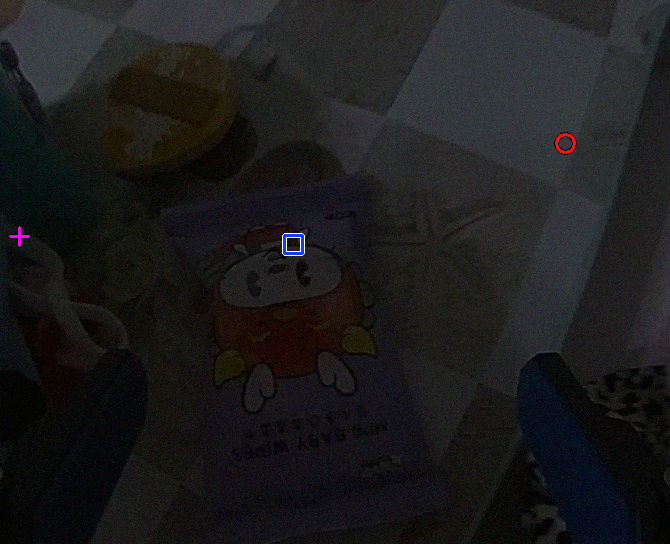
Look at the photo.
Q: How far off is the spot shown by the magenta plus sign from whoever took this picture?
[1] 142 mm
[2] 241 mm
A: 1
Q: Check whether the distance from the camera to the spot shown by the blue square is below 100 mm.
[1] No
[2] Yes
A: 1
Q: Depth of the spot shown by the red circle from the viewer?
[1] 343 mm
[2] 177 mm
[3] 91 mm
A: 2
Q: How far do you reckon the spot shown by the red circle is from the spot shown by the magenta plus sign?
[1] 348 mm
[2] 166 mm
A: 2
